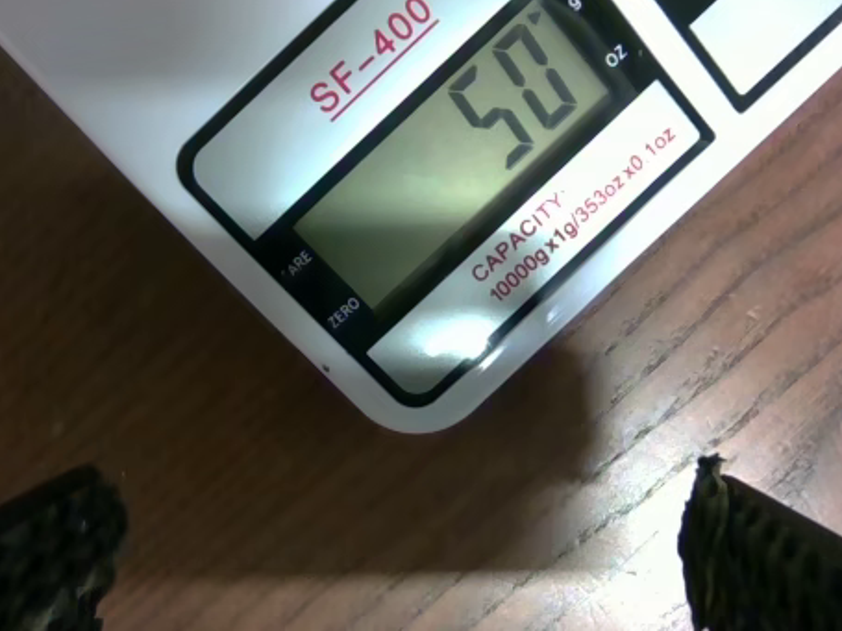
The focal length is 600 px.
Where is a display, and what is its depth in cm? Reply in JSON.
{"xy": [496, 119], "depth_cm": 9.5}
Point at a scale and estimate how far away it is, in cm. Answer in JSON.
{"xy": [422, 137], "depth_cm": 9.4}
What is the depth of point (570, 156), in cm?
9.7
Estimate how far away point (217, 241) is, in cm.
9.2
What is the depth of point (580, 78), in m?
0.10
